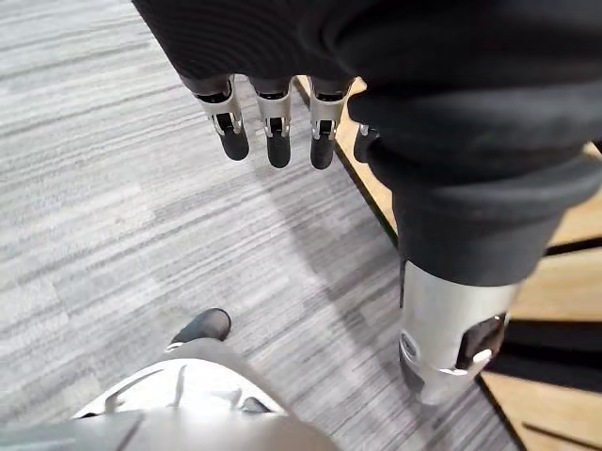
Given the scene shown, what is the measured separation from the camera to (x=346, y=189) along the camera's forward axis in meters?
0.718

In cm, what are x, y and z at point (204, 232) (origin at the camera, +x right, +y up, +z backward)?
(-22.0, 0.4, -59.8)

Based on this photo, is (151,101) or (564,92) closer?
(564,92)

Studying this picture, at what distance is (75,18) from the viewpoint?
2.262ft

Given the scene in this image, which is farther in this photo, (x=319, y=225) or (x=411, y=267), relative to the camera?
(x=319, y=225)

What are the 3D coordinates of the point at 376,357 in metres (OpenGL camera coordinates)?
(0.144, -0.263, -0.606)

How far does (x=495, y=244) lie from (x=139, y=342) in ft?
1.953

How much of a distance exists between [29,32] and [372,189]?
884 mm

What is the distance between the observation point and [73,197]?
0.560 meters

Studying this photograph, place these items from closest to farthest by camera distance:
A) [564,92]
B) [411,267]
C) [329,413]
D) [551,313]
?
[564,92] < [411,267] < [551,313] < [329,413]

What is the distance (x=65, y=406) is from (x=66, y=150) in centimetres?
48.0

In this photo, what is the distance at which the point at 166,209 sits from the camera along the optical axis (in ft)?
1.948

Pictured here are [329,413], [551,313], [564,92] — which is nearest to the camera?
[564,92]

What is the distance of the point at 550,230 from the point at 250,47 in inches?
3.42

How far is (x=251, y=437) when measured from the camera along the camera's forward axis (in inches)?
5.50

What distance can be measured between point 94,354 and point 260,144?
1.770 feet

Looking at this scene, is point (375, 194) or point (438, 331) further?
point (375, 194)

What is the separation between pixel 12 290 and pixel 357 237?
66.6 centimetres

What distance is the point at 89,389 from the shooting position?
0.472 m

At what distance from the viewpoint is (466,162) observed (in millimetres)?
55

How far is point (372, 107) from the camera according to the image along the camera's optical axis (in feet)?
0.206

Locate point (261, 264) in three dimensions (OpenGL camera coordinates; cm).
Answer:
(-10.2, -6.5, -60.6)

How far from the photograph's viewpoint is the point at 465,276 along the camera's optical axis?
7.2cm
